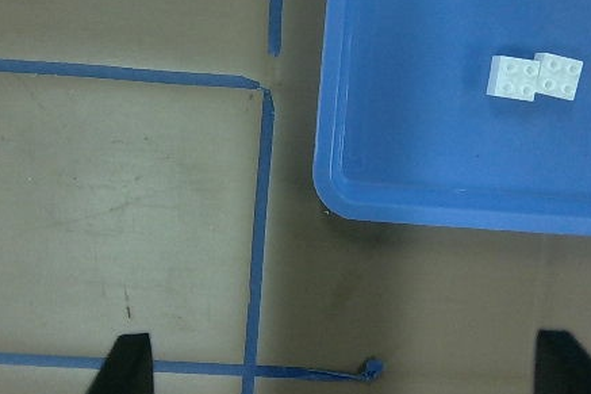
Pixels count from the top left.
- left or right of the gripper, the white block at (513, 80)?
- Right.
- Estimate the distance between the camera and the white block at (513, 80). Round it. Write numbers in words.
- Forty-nine centimetres.
